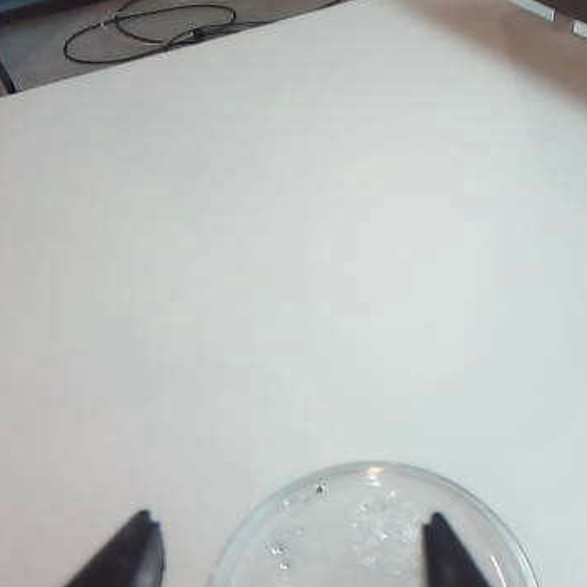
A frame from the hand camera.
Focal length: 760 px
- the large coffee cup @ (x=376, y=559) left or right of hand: right
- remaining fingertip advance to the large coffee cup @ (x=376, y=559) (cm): 7.8
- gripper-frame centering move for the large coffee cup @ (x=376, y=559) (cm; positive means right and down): [1.0, 11.0]
